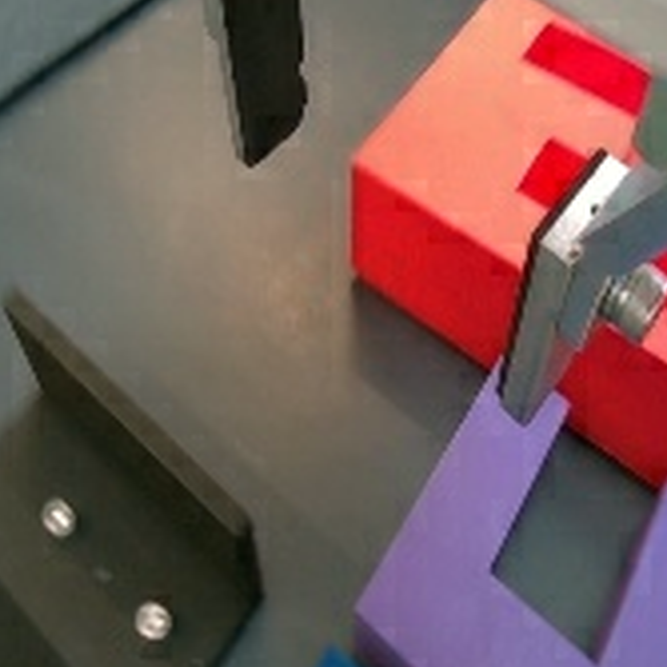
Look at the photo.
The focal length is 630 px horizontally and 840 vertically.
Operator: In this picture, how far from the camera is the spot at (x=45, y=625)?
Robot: about 21.9 cm
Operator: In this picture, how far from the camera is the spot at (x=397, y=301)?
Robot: about 29.5 cm
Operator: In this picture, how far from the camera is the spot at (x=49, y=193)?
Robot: about 33.6 cm
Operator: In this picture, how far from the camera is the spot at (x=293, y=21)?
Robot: about 16.7 cm
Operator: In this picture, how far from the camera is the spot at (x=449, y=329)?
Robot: about 28.0 cm
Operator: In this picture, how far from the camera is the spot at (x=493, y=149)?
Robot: about 27.1 cm
